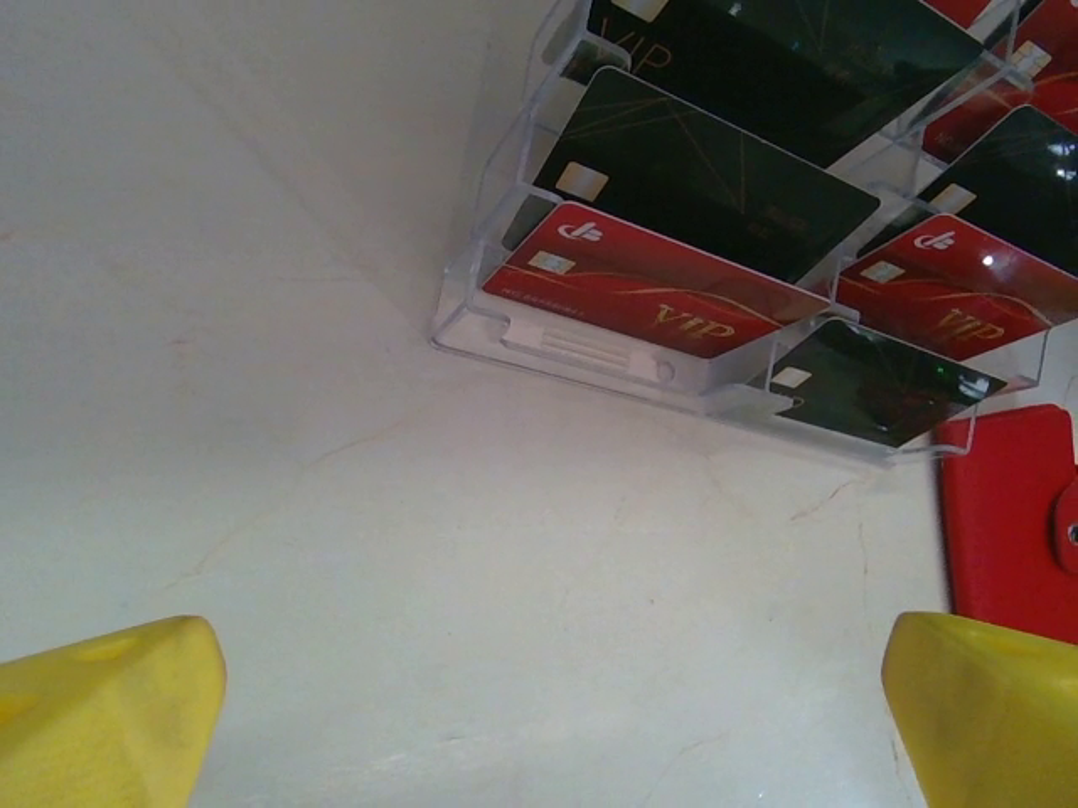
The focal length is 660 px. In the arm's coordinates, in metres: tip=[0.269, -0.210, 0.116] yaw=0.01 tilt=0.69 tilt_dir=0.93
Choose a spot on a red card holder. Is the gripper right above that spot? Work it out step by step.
Red card holder: pixel (1008, 495)
Spot straight below the gripper: (389, 558)
Offset right in the picture ≈ 0.258 m
Offset up in the picture ≈ 0.008 m
Picture right, in the arm's axes = (cos(yaw), sin(yaw)) = (cos(0.01), sin(0.01)) = (1.000, 0.010)
Picture up, in the arm's axes = (-sin(yaw), cos(yaw)) = (-0.010, 1.000)
Move = offset right * picture right + offset up * picture up = 0.258 * (1.000, 0.010) + 0.008 * (-0.010, 1.000) = (0.258, 0.011) m
Goal = tip + move = (0.269, -0.210) + (0.258, 0.011) = (0.527, -0.199) m
Length of the move = sqrt(0.258^2 + 0.011^2) = 0.258 m
Lined up (within 0.02 m)? 0.258 >= 0.02, so no
